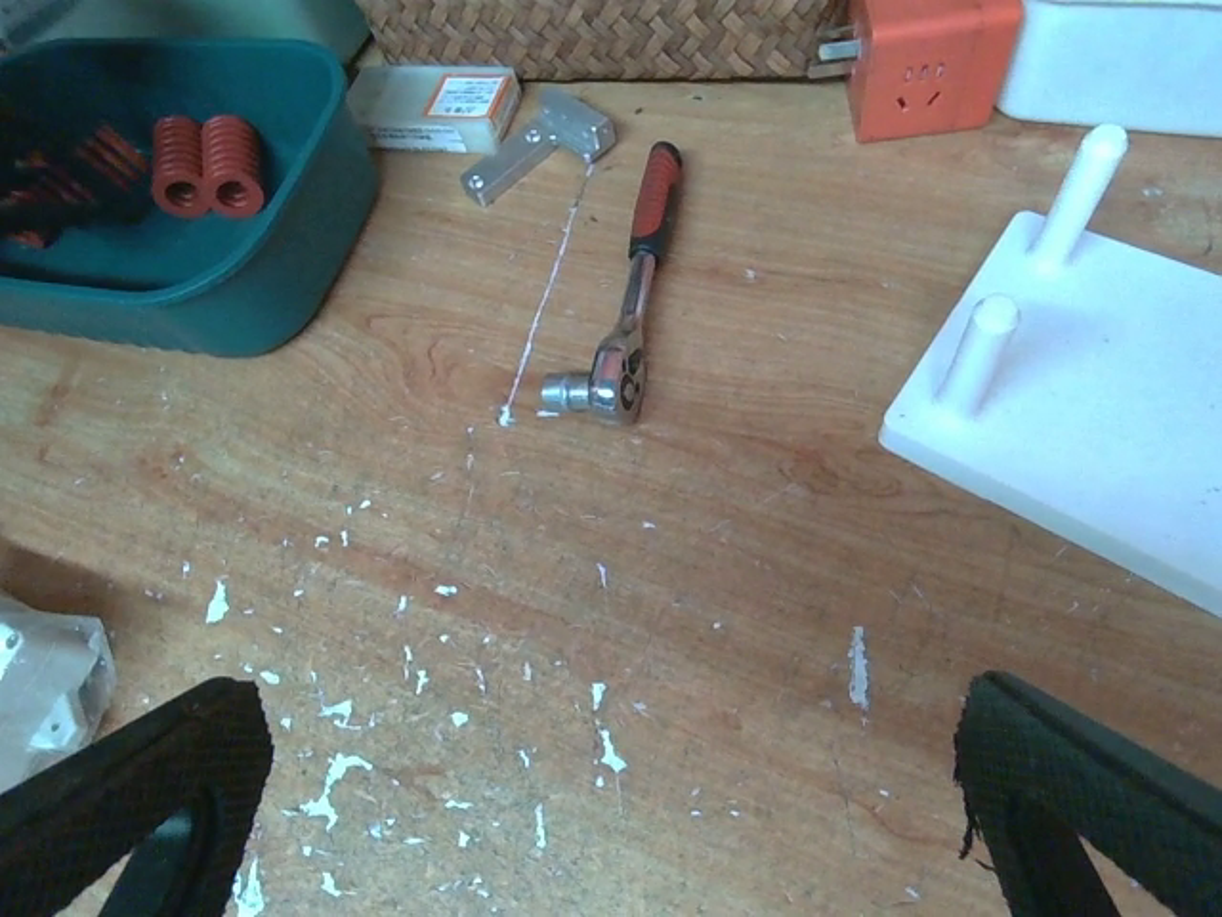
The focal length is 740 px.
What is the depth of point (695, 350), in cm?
32.0
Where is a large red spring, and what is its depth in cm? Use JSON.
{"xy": [231, 142], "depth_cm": 40.2}
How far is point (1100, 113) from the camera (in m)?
0.324
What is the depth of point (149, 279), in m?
0.402
